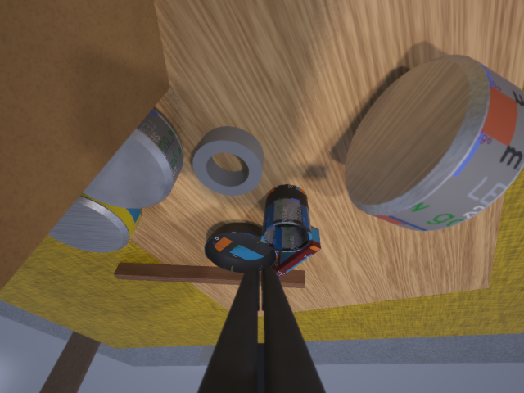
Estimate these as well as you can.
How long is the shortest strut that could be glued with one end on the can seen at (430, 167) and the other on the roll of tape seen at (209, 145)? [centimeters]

5.7 cm

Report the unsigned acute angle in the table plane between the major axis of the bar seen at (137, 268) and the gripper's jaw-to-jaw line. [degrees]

2°

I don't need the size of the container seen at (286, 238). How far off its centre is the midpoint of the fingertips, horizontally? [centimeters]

5.4 cm

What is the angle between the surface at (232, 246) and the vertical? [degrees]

90°

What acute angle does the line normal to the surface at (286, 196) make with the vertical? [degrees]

88°

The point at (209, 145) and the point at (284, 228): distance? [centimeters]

10.2 cm

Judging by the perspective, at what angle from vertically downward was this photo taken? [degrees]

45°

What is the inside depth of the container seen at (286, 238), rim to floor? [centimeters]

4.0 cm

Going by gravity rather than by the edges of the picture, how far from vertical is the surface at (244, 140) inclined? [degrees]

0°

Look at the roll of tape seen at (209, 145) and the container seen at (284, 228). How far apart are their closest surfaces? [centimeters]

2.1 cm

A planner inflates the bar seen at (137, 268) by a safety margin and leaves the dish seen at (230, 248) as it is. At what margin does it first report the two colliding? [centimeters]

2.1 cm

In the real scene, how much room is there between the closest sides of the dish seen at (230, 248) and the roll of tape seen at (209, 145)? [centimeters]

4.9 cm

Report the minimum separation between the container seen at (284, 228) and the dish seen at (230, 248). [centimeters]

2.2 cm

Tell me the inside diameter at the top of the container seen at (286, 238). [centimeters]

3.6 cm

